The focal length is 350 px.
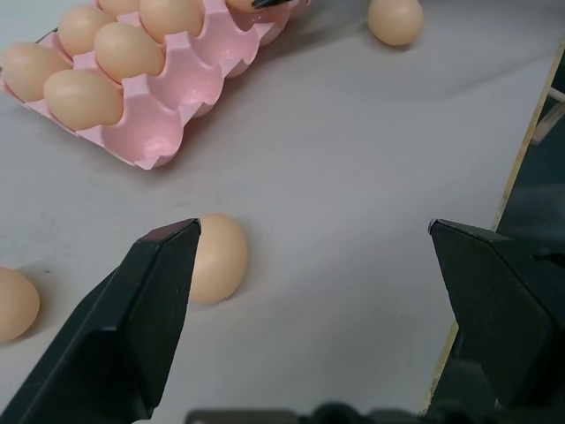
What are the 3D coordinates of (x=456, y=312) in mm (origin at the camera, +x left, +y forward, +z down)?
(-46, 91, 26)

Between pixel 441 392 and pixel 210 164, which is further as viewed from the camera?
pixel 210 164

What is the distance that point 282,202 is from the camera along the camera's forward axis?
22.0 centimetres

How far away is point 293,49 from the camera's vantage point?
284mm

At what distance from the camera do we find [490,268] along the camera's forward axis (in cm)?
7.6

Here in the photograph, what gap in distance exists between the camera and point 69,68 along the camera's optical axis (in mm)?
232

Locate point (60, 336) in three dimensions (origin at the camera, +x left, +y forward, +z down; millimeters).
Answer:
(39, 60, 21)

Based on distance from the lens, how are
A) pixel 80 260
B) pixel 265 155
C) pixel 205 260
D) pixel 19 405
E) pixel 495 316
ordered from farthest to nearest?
pixel 265 155 → pixel 80 260 → pixel 205 260 → pixel 495 316 → pixel 19 405

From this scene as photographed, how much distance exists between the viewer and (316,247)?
0.677 ft

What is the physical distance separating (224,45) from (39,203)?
165 millimetres

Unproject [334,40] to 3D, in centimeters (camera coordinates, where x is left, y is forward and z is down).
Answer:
(-4.3, 28.9, -14.6)

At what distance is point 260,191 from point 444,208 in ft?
0.390

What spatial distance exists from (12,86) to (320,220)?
8.41 inches

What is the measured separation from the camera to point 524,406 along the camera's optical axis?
6.4cm

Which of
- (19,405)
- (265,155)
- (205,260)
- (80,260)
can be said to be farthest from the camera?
(265,155)

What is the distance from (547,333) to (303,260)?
5.79 inches

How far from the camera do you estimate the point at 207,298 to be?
175 mm

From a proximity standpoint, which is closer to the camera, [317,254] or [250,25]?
[317,254]

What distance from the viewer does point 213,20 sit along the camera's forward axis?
0.249 meters

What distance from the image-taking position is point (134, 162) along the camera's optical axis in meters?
0.218

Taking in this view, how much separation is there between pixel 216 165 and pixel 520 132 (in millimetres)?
223

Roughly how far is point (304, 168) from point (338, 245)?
0.192 ft

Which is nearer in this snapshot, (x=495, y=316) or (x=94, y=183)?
(x=495, y=316)
